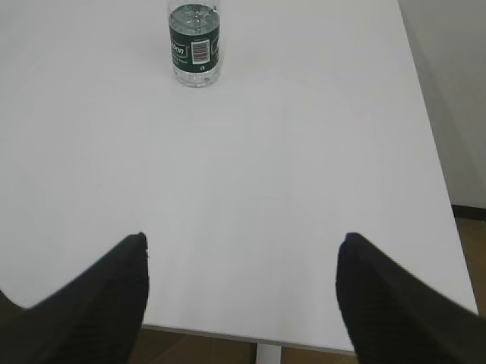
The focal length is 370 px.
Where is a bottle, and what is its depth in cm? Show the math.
Location: (193, 18)
Edge pixels: (171, 43), (218, 43)
Span in pixels = 218 - 171 = 47 px
Real span ≈ 5.5 cm
Depth = focal length · real span / span in pixels = 370 · 5.5 / 47 = 43.3 cm
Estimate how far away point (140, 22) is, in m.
0.546
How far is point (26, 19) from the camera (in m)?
0.526
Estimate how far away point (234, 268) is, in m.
0.336
